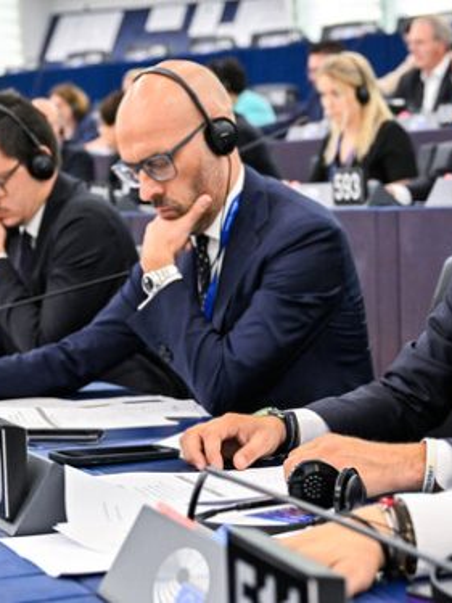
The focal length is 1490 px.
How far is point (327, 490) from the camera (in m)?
1.49
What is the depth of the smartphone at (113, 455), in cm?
193.7
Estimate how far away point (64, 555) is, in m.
1.43
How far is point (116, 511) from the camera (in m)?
1.52
